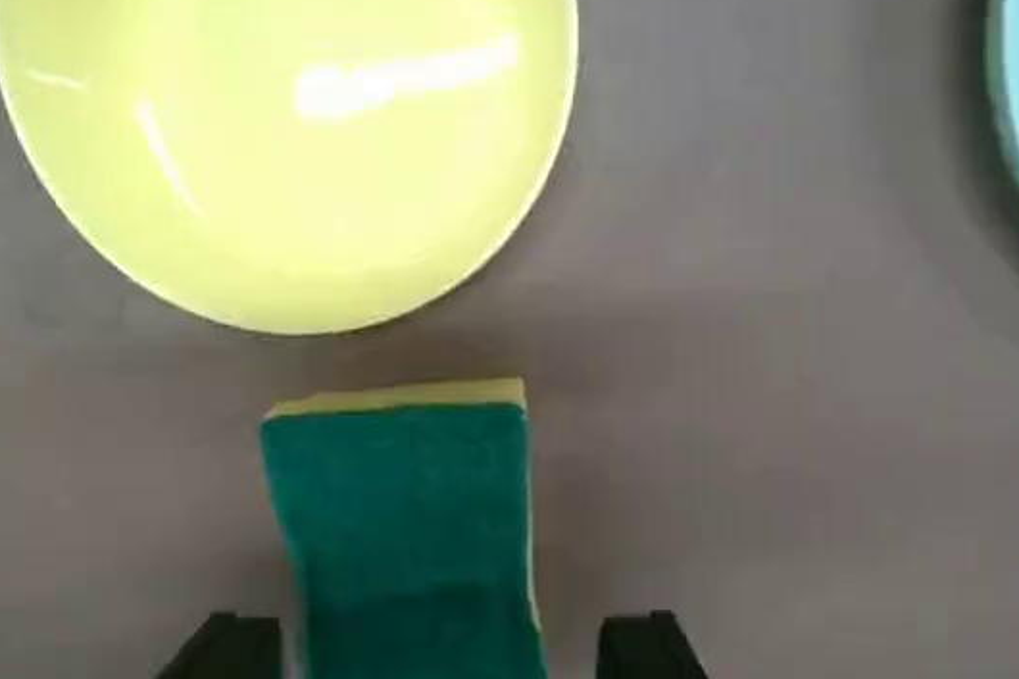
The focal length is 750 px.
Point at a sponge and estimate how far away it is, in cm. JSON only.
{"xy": [406, 574], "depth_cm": 19.2}
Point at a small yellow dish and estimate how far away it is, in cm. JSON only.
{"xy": [279, 108], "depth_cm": 19.0}
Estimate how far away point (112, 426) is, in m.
0.213
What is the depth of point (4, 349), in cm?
20.7
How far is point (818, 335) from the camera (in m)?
0.212
